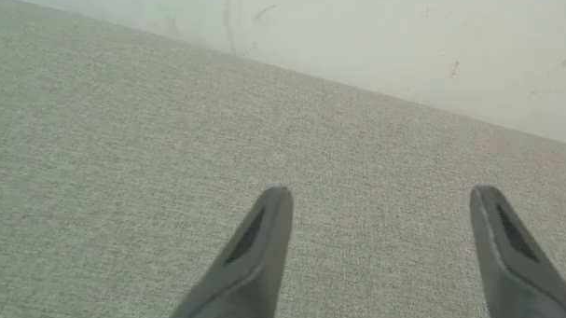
(1) Which of the spot at pixel 49,126 and the spot at pixel 144,314 is the camera farther from?
Solution: The spot at pixel 49,126.
(2) If you measured straight from the spot at pixel 460,226 to the spot at pixel 144,314 with a ruler, what would you get? Roughly is fine.
Solution: Approximately 16 cm.
(3) What distance separates the spot at pixel 35,93 from the spot at pixel 406,6? Roughly is fine.
Solution: Approximately 35 cm.
